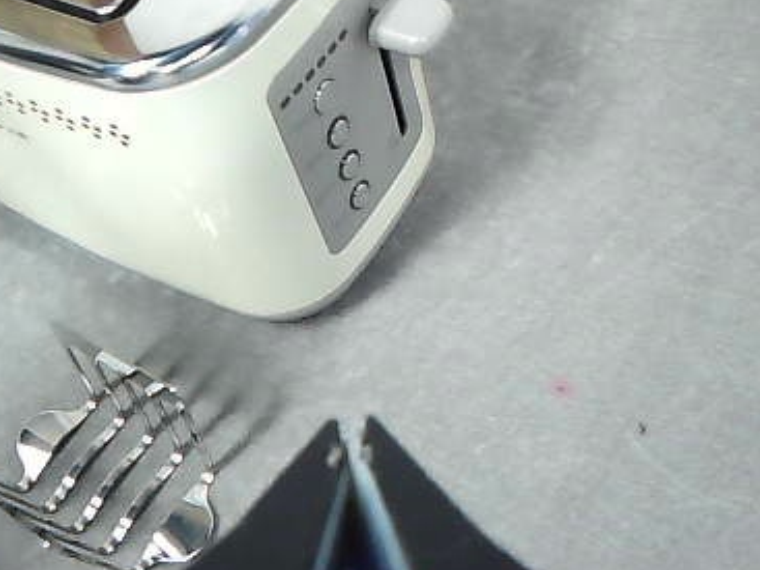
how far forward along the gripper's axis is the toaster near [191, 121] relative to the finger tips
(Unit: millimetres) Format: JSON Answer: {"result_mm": 214}
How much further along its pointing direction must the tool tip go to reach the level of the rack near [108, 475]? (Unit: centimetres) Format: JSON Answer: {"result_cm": 25.7}
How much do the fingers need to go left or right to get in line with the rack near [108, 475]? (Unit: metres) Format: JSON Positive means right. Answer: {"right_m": -0.111}
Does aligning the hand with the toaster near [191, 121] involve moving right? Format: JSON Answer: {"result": false}
